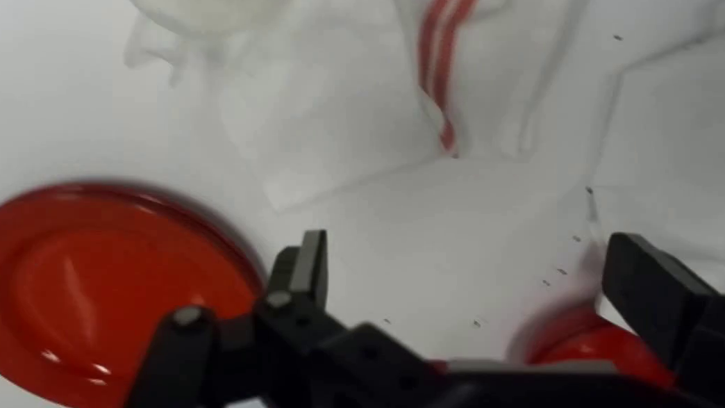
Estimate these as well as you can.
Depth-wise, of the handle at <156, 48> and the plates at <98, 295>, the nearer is the handle.
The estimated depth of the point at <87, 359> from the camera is 47.0 centimeters.
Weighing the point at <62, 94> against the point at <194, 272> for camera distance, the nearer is the point at <62, 94>.
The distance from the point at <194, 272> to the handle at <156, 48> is 17.8 centimeters.
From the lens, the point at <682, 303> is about 12.6 centimeters away.
